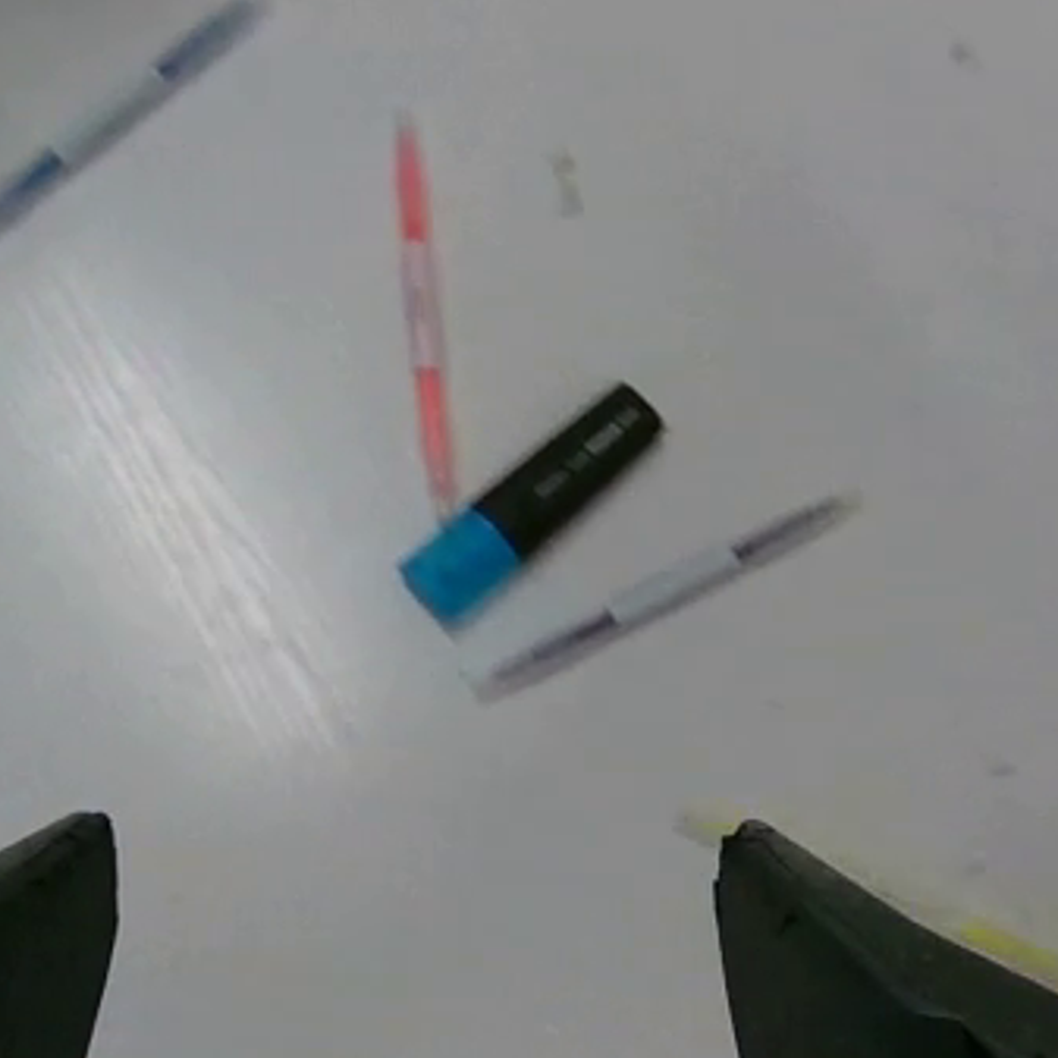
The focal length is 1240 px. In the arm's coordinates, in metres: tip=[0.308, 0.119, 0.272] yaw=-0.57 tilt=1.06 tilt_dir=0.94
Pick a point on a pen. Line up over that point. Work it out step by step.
Pen: pixel (227, 23)
Spot straight below the gripper: (362, 894)
Offset right in the picture ~ -0.055 m
Offset up in the picture ~ 0.316 m
Picture right, in the arm's axes = (cos(yaw), sin(yaw)) = (cos(-0.57), sin(-0.57)) = (0.842, -0.540)
Picture up, in the arm's axes = (-sin(yaw), cos(yaw)) = (0.540, 0.842)
Move = offset right * picture right + offset up * picture up = -0.055 * (0.842, -0.540) + 0.316 * (0.540, 0.842) = (0.124, 0.296) m
Goal = tip + move = (0.308, 0.119) + (0.124, 0.296) = (0.432, 0.415) m
Length of the move = sqrt(0.124**2 + 0.296**2) = 0.321 m
Lined up before moving (within 0.02 m)? 0.321 >= 0.02, so no
